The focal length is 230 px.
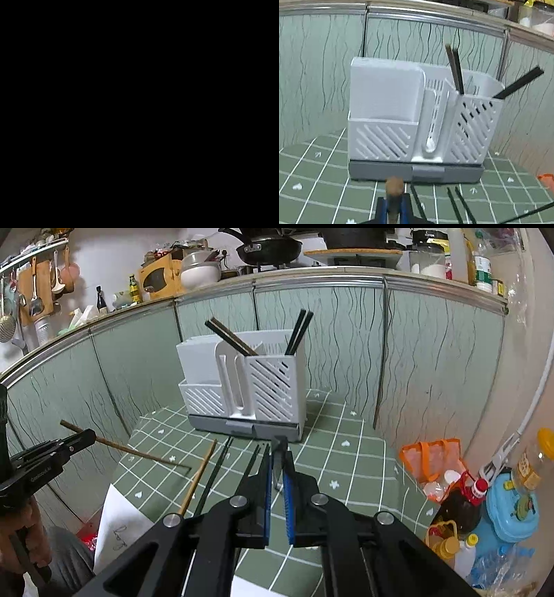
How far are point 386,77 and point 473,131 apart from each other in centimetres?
16.1

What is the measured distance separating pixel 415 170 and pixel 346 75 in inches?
20.08

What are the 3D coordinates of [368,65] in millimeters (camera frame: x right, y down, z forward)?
(-67, -68, 330)

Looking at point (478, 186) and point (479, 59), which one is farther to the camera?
point (479, 59)

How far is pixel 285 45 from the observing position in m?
0.713

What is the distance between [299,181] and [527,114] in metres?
0.762

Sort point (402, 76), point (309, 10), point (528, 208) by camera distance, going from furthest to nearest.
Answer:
1. point (309, 10)
2. point (528, 208)
3. point (402, 76)

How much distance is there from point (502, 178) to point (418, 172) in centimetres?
19.6

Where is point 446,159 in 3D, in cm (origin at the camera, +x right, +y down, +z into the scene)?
(5.1, 7.8, 38.8)

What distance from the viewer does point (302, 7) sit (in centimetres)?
66.8

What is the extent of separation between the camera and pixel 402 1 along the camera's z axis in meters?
0.686

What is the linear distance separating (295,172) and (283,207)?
0.084 meters

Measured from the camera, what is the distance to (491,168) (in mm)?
477

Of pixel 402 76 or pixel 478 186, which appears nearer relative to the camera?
pixel 402 76

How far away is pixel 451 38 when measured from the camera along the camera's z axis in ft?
2.368

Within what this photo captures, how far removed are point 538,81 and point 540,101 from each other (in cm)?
7.7

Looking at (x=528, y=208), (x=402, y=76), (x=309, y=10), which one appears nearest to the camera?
(x=402, y=76)

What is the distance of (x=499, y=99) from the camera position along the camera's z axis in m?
0.361

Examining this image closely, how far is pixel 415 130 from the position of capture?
35.4 cm

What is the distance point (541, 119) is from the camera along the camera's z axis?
0.803 metres

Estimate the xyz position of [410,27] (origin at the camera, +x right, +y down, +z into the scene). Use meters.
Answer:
(-0.015, -0.267, 0.710)

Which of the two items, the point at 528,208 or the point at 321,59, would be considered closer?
the point at 528,208

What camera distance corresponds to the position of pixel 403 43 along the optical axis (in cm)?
72.8
